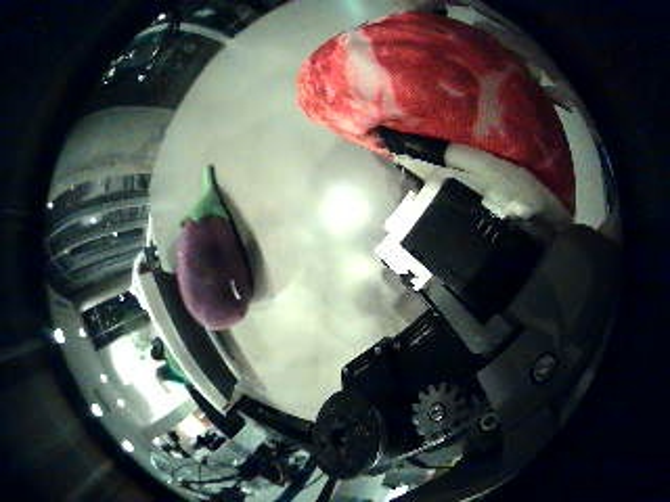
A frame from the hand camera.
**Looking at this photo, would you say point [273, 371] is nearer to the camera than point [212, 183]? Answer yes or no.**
no

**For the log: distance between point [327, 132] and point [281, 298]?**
Looks like 7.1 inches.

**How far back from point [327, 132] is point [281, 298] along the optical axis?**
Close to 2.3 inches.

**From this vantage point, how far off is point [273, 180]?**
Somewhere near 5.9 inches.

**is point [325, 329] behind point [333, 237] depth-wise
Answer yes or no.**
yes

